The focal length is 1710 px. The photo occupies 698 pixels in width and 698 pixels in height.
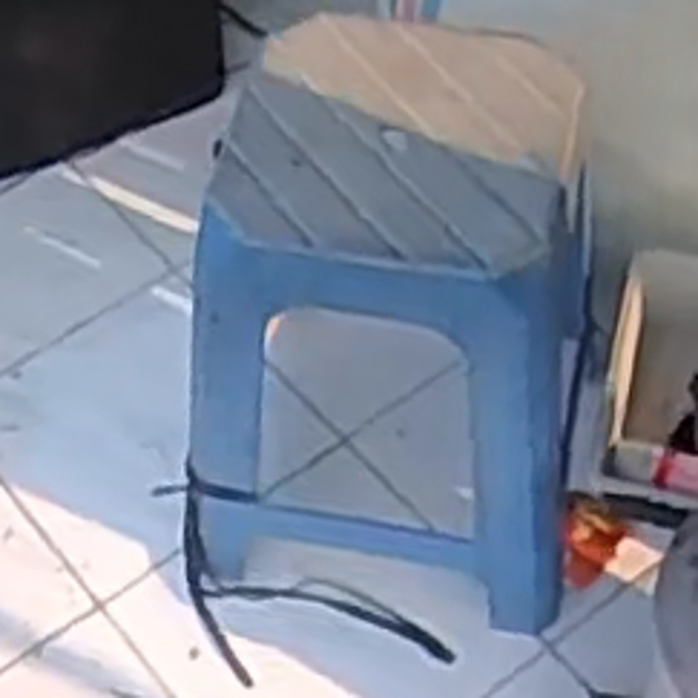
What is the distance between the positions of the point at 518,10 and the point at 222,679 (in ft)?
2.29

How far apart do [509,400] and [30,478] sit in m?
0.54

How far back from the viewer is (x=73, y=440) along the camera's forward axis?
5.609 feet

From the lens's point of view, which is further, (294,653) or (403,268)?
(294,653)

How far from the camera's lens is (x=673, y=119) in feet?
5.54

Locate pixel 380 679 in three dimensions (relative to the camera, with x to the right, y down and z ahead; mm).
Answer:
(28, 300, 1576)

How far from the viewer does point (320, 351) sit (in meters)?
1.71

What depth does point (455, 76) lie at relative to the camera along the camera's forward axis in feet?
4.54

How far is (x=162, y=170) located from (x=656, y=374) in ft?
2.23

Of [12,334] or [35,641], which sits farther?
[12,334]

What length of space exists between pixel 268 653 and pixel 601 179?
1.858 feet

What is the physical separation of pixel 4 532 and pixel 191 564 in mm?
191

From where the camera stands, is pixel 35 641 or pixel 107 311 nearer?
pixel 35 641

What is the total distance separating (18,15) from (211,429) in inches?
23.23

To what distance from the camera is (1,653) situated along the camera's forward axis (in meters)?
1.59

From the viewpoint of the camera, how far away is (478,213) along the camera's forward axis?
51.33 inches

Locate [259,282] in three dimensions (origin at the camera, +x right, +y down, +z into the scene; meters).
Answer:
(-0.071, -0.052, 1.352)

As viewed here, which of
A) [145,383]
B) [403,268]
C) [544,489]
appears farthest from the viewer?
[145,383]

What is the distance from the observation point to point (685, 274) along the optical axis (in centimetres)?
159.7

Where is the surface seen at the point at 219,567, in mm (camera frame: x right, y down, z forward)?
(-123, 207, 1632)

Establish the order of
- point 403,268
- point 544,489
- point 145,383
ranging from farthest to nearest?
1. point 145,383
2. point 544,489
3. point 403,268

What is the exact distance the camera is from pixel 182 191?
1.98 metres

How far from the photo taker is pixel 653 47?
166.5 centimetres
